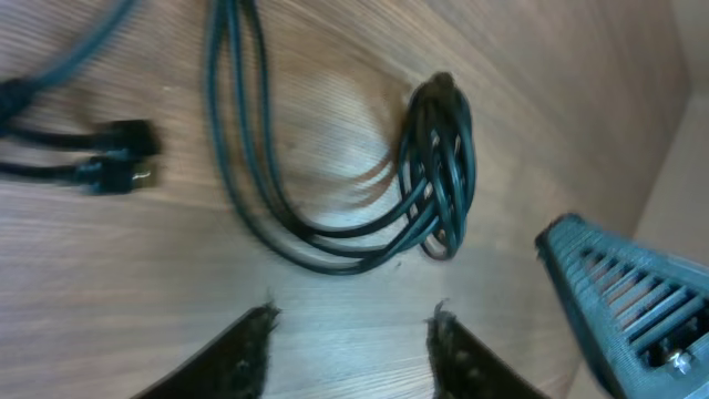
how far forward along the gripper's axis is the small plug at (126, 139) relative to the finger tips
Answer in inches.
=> 2.5 in
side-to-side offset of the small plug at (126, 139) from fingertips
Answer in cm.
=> Left by 8.8 cm
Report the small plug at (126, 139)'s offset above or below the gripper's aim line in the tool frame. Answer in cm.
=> Up by 3.3 cm
